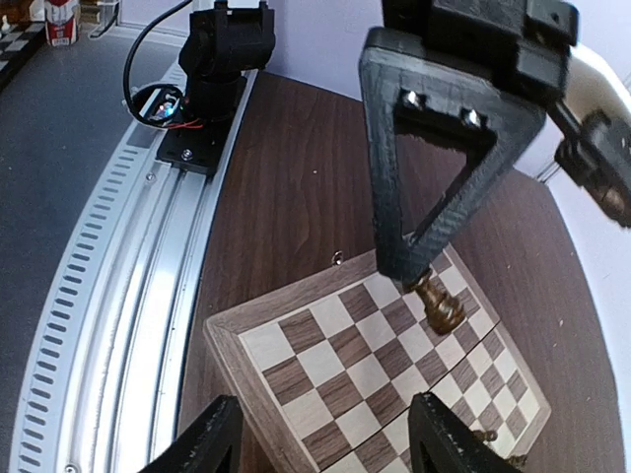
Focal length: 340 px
From the lens, the spot at pixel (515, 86) is about 84 millimetres away.
Comparing how far the spot at pixel (348, 431) and the spot at pixel (582, 160) are from the camera, the nearer is the spot at pixel (582, 160).
Ranking the spot at pixel (276, 217) and the spot at pixel (460, 202) by depth, the farther comes out as the spot at pixel (276, 217).
From the lens, the spot at pixel (58, 389) is about 177 millimetres away.
Measured point to point, the spot at pixel (582, 160) and the spot at pixel (276, 217) are 283 millimetres apart.
Along the camera's viewing axis, the spot at pixel (47, 232) is 235 millimetres out.
